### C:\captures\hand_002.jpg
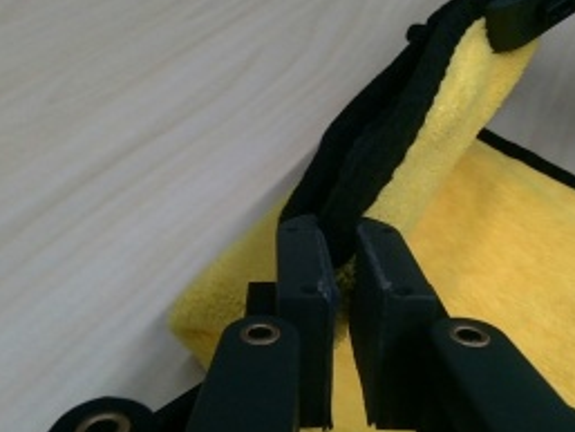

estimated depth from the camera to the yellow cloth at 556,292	20.5cm
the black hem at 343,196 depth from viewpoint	10.7cm
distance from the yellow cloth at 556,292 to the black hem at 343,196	14.6cm
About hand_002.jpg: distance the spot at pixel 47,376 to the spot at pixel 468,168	20.4cm
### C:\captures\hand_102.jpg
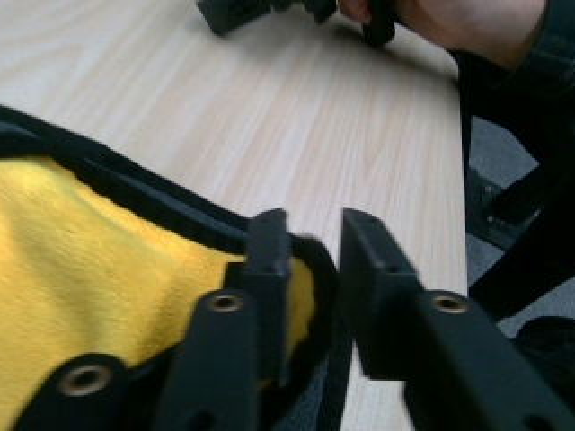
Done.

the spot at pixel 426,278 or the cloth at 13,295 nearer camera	the cloth at 13,295
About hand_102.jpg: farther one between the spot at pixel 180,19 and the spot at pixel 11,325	the spot at pixel 180,19
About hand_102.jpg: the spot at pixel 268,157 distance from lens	20.6cm
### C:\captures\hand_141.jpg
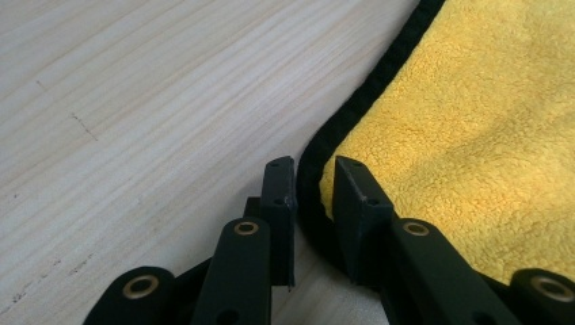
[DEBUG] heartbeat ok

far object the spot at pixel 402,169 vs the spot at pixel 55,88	the spot at pixel 55,88
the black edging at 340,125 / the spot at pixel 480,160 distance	6.1cm
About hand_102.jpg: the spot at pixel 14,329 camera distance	11.8cm
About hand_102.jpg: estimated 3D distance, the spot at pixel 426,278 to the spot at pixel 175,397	17.1cm
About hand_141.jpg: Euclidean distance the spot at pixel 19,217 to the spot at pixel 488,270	16.1cm
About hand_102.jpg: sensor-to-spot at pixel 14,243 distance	13.0cm
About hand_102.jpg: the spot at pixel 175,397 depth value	5.0cm
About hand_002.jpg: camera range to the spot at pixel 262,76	27.0cm
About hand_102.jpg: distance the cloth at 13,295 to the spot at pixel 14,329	1.1cm
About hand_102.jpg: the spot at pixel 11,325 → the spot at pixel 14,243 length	2.9cm
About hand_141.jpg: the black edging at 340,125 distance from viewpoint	11.7cm
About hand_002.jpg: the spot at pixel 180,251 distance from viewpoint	19.8cm
